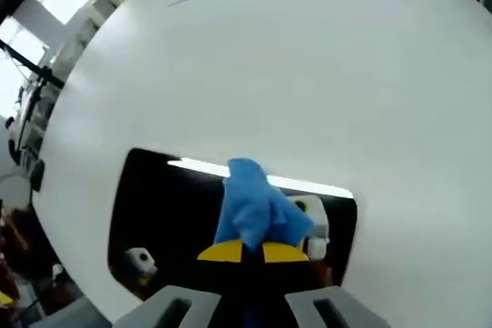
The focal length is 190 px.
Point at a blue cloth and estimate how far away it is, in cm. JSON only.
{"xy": [257, 214], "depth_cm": 10.3}
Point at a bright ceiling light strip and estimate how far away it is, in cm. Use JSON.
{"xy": [194, 164], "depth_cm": 16.1}
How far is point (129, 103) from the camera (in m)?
0.22
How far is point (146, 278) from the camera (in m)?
0.14
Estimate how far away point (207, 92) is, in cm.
18.4
